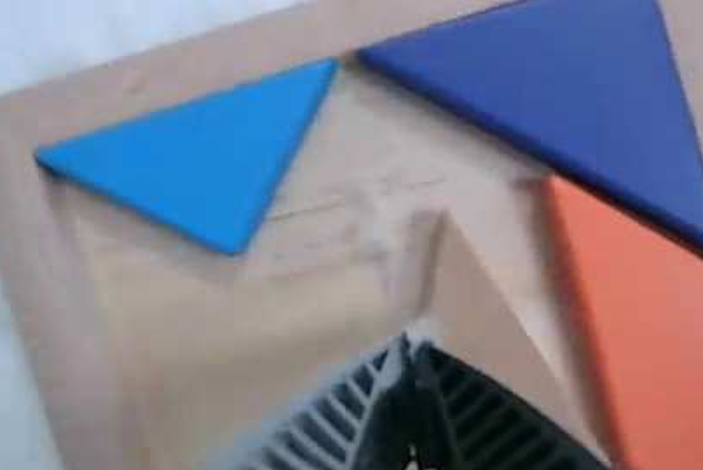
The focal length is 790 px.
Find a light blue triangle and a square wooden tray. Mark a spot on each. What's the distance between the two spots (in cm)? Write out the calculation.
Light blue triangle: at (197, 154), depth ≈ 12.2 cm
Square wooden tray: at (40, 259), depth ≈ 12.4 cm
Offset across the image ≈ 3.0 cm
Depth offset = 12.4 − 12.2 = 0.2 cm
Distance = √(offset across the image² + depth offset²) = √(3.0² + 0.2²) = 3.0 cm
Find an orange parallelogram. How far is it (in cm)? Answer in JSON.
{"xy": [675, 364], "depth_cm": 12.7}
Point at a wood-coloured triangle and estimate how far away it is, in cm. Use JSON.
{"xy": [475, 303], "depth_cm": 13.1}
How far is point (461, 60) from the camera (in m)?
0.126
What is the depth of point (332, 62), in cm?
12.5
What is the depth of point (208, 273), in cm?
12.9
